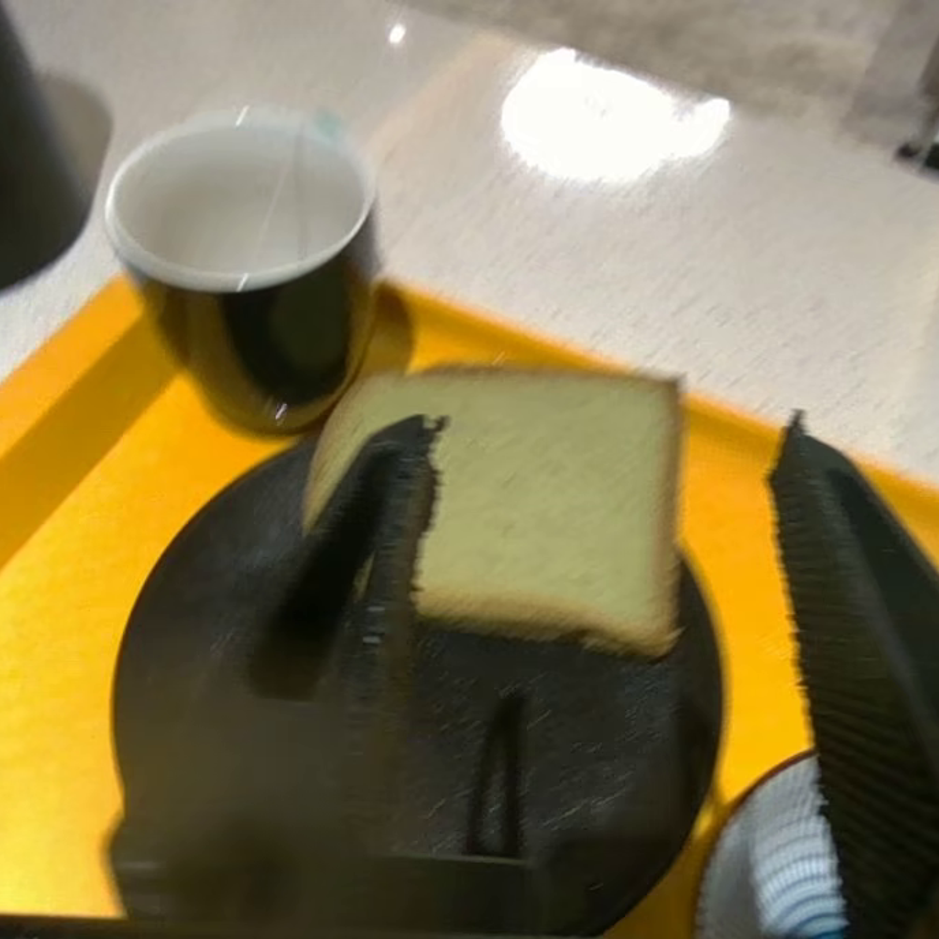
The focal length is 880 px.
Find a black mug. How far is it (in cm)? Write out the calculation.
Pixel: (239, 199)
Edge pixels: (196, 119), (338, 396)
Size in the image = sqrt((338 - 196)^2 + (396 - 119)^2) = 311 px
Actual size ≈ 11.2 cm
Depth = focal length * actual size / size in the image = 880 * 11.2 / 311 = 31.7 cm
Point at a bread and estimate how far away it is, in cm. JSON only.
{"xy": [549, 561], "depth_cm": 31.2}
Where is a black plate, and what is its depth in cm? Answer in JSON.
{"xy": [567, 732], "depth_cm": 29.6}
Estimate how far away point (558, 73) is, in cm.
52.8
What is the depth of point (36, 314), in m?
0.40
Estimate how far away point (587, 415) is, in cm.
33.8
